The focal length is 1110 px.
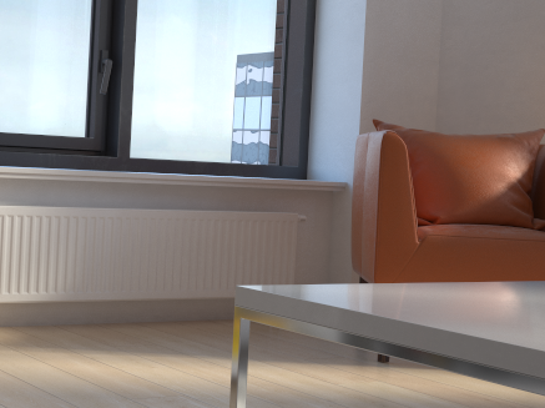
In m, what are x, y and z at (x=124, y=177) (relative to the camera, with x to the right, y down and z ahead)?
(-0.58, -0.10, 4.28)

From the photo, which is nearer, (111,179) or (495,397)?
(495,397)

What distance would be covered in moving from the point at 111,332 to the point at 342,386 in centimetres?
108

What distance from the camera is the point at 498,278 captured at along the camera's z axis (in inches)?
152

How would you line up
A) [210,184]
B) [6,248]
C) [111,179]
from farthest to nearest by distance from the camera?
[210,184], [111,179], [6,248]

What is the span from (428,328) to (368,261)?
2.41 m

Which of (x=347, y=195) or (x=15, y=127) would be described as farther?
(x=347, y=195)

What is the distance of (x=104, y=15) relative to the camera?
15.0 ft

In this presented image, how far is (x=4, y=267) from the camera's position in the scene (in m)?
3.96

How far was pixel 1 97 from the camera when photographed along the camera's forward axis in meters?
4.36

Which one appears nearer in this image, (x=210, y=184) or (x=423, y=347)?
(x=423, y=347)

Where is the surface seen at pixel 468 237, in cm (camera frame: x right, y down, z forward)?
(66, 11, 388)

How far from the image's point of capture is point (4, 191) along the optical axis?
406cm

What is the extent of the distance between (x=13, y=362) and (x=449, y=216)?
1.67 m

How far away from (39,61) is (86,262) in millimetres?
892

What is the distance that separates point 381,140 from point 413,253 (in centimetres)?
40

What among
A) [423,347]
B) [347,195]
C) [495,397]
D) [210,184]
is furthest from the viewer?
[347,195]

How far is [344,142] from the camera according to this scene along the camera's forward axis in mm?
4963

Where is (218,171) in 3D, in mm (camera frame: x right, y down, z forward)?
(-237, -143, 4867)

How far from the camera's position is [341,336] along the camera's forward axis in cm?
166

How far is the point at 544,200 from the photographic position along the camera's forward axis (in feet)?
14.4

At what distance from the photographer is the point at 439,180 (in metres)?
4.18

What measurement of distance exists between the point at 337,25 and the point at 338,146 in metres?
0.54
